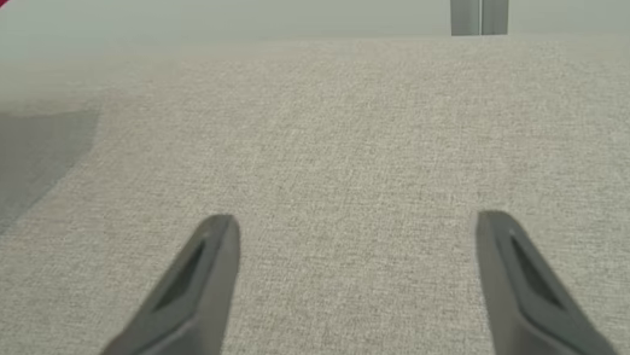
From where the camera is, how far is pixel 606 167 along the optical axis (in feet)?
0.913

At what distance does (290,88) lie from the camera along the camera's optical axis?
391mm

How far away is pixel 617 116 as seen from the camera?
0.311 m

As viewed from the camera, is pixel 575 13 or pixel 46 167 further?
pixel 575 13

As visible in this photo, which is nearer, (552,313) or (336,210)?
(552,313)

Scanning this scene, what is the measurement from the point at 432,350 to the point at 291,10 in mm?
618

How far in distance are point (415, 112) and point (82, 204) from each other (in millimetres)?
189

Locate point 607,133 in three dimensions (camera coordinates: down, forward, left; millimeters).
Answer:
(-23, 299, -150)

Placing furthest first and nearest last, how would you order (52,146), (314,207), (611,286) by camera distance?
(52,146)
(314,207)
(611,286)

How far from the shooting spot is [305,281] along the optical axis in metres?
0.247

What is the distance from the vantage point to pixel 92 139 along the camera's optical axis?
37.2cm

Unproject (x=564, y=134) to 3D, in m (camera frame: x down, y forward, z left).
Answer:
(-0.022, 0.304, -0.129)

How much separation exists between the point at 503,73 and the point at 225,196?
0.623 ft

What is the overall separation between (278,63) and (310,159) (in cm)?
13.7

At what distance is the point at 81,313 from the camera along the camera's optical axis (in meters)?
0.253

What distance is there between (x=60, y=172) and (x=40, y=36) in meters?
0.627

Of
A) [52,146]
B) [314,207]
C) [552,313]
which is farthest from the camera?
[52,146]

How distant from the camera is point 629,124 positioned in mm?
302

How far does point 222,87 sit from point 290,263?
187 millimetres

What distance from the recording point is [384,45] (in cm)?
42.4

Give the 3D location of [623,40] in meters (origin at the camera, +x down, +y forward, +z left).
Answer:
(-0.090, 0.382, -0.202)

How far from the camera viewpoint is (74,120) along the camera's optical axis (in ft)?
1.298

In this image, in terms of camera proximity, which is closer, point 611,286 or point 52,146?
point 611,286
